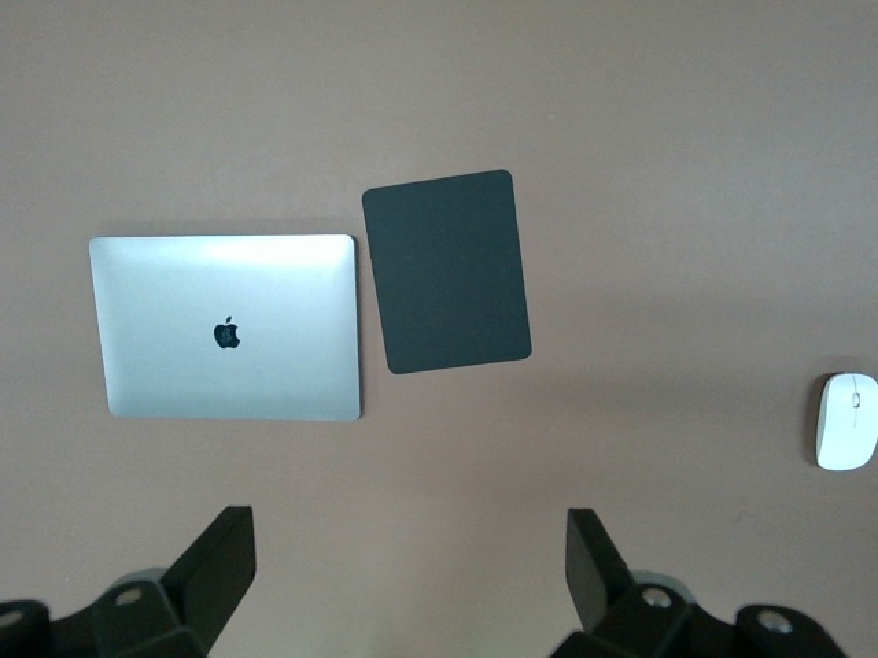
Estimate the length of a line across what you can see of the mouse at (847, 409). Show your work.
Physical size ≈ 11.0 cm
Edge pixels: (847, 373), (847, 469)
Size in pixels = 469 - 373 = 96 px
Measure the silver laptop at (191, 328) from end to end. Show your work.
Physical size ≈ 30.6 cm
Edge pixels: (99, 330), (356, 327)
Size in pixels = √((356 - 99)² + (330 - 327)²) = 257 px
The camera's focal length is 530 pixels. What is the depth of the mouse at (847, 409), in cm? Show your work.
Depth = focal length · physical size / size in pixels = 530 · 11.0 / 96 = 60.7 cm
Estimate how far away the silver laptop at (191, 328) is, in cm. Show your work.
Depth = focal length · physical size / size in pixels = 530 · 30.6 / 257 = 63.1 cm
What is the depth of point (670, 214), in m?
0.566
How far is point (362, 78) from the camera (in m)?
0.558
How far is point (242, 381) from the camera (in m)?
0.616
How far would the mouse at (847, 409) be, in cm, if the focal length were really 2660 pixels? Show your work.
Depth = focal length · physical size / size in pixels = 2660 · 11.0 / 96 = 304.8 cm
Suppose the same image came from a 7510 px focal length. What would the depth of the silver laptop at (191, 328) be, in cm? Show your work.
Depth = focal length · physical size / size in pixels = 7510 · 30.6 / 257 = 894.2 cm
